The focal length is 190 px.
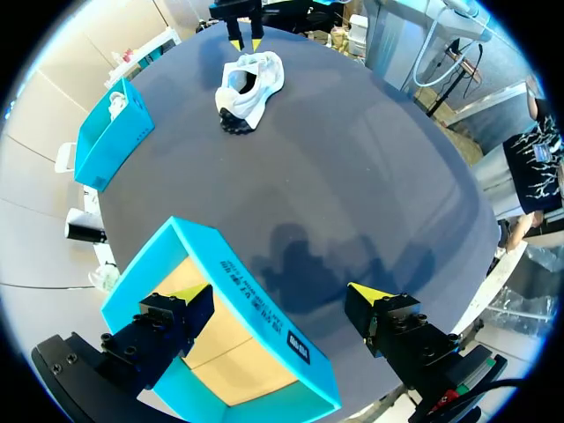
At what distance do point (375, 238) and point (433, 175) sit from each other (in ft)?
0.778

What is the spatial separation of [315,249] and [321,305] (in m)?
0.107

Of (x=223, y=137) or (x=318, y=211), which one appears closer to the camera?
(x=318, y=211)

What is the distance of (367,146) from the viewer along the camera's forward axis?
362mm

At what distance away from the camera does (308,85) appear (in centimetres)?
40.9

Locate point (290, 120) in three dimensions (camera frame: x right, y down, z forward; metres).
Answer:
(0.023, -0.220, 0.390)

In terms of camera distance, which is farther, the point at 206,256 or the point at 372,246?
the point at 372,246

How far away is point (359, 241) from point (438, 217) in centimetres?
22.3

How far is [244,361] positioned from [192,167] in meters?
0.446

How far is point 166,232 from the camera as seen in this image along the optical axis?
0.742 feet

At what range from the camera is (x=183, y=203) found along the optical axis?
1.233 ft

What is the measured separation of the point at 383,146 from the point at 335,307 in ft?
1.183

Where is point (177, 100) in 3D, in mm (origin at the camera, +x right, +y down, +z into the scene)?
(-332, -371, 451)

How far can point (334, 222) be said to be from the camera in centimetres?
33.9

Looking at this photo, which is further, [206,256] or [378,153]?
[378,153]

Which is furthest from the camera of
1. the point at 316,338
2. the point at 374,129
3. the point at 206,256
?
the point at 374,129

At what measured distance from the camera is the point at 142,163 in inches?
16.38

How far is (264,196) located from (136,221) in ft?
1.161

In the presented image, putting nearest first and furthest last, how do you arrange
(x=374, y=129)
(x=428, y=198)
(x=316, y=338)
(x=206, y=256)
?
1. (x=206, y=256)
2. (x=316, y=338)
3. (x=428, y=198)
4. (x=374, y=129)

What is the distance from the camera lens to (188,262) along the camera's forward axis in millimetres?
345

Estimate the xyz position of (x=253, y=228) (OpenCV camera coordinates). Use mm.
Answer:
(-51, 25, 351)

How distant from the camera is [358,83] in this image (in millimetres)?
400

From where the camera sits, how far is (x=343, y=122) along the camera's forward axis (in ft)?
1.241
